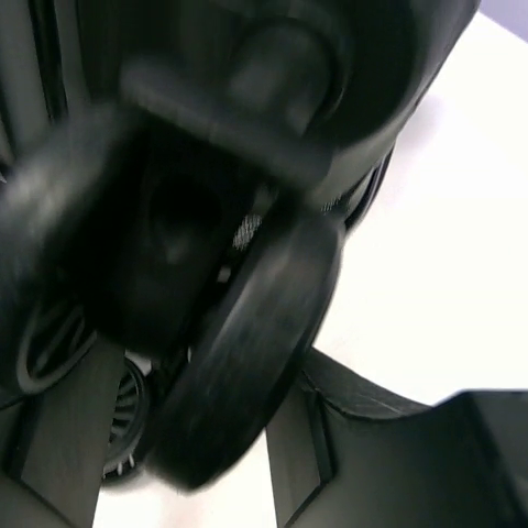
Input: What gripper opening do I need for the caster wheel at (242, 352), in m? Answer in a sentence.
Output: Measured across, the caster wheel at (242, 352) comes to 0.013 m.
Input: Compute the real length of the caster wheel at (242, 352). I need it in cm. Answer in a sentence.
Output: A ruler laid along the caster wheel at (242, 352) would read about 4.4 cm.
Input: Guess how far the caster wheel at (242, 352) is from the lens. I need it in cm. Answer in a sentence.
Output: From the viewpoint of this photo, the caster wheel at (242, 352) is 5.7 cm away.
